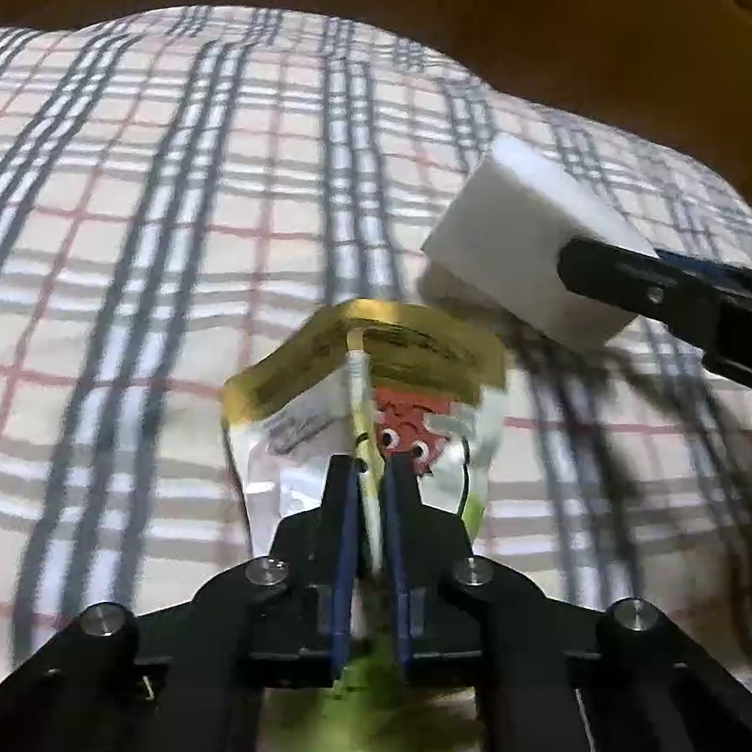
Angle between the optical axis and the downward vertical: 36 degrees
